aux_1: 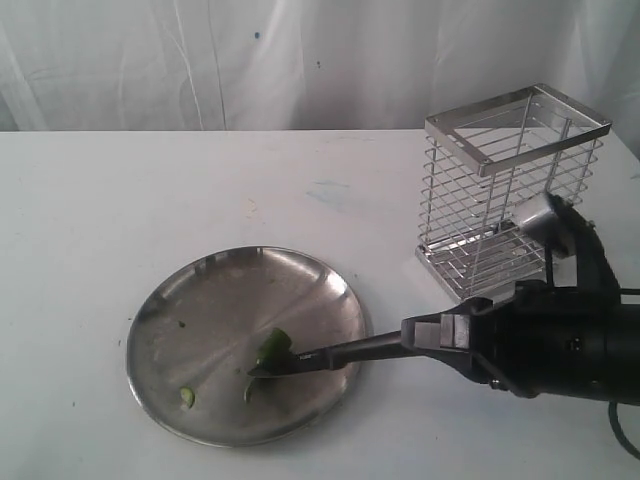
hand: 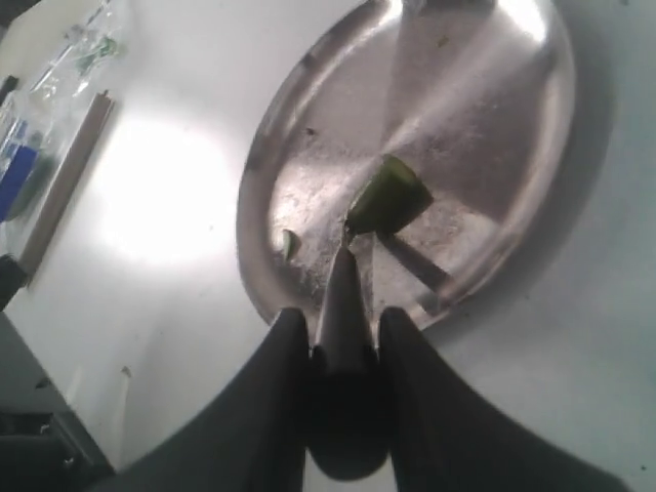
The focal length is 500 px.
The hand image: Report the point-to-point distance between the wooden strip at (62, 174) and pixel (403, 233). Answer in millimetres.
About 579 mm
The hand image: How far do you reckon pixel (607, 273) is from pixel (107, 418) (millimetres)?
About 409 mm
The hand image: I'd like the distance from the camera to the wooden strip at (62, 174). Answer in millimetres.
About 701 mm
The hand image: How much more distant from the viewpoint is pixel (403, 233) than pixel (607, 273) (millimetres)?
About 74 mm
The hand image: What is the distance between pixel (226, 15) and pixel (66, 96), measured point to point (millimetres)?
About 395 mm
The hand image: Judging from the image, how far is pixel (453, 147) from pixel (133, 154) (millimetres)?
About 446 mm
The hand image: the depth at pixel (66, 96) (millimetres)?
About 837 mm
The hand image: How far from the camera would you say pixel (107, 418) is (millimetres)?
About 442 mm
